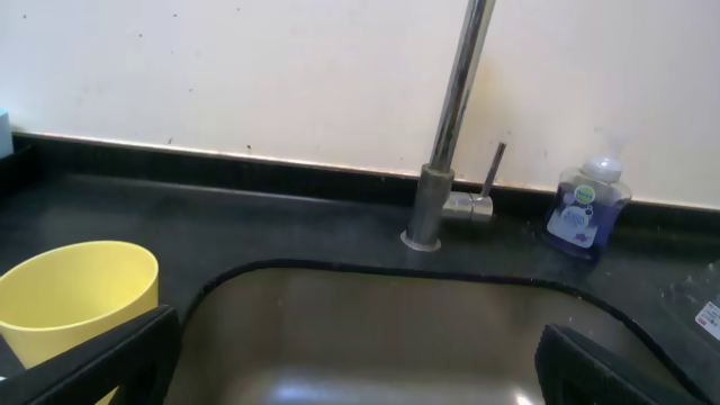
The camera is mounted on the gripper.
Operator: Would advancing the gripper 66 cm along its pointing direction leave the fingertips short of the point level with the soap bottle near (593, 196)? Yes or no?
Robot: No.
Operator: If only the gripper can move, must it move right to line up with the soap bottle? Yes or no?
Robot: Yes.
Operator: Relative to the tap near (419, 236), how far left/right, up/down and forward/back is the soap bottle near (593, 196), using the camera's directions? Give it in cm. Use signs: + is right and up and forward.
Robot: +20.3, +4.6, +0.7
